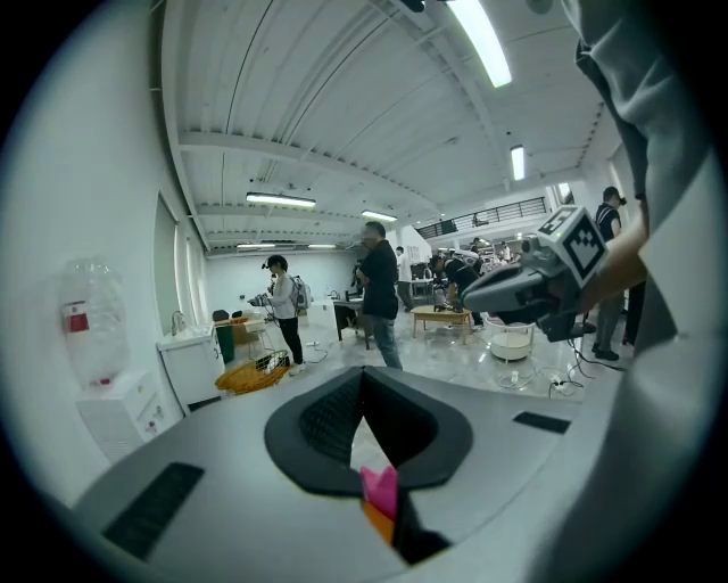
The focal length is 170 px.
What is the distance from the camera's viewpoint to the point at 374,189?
3.431 meters

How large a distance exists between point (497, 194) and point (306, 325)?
6353mm

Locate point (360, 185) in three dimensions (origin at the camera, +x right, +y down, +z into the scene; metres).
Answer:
(-0.073, -2.021, 3.161)

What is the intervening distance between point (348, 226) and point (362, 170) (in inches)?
108.74

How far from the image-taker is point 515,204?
3700 millimetres

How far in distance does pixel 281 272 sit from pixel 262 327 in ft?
4.558

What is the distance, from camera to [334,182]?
294.6cm

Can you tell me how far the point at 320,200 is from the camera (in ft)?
11.865

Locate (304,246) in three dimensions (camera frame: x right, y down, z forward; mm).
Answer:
(-1896, -1254, 5258)

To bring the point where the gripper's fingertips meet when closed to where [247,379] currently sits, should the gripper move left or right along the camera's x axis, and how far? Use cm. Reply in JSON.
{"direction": "left", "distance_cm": 78.7}

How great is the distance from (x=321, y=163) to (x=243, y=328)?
120.59 inches

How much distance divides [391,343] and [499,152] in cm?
338.7

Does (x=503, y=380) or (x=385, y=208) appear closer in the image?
(x=503, y=380)

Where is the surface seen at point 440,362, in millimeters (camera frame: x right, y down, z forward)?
(935, 935, 1882)

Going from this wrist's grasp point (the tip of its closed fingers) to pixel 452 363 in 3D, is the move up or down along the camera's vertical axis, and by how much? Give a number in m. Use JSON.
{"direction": "down", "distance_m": 0.869}

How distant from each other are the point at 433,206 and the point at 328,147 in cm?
361.5

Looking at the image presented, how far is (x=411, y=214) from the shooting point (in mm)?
5053

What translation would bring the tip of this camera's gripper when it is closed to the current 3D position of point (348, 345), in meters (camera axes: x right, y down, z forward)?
(-0.274, 1.009, 2.832)

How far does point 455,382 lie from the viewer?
56.92 inches

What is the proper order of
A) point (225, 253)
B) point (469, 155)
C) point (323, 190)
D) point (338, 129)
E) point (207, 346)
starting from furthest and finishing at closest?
point (225, 253)
point (323, 190)
point (469, 155)
point (338, 129)
point (207, 346)

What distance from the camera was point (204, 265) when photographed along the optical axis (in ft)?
12.592

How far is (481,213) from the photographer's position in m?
4.436

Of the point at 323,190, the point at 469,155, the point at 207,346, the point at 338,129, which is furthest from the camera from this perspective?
the point at 323,190

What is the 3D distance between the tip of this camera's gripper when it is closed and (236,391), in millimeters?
1333

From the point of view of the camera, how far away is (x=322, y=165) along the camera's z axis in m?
2.104

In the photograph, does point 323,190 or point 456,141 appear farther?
point 323,190

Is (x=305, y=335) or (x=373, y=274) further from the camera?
(x=305, y=335)
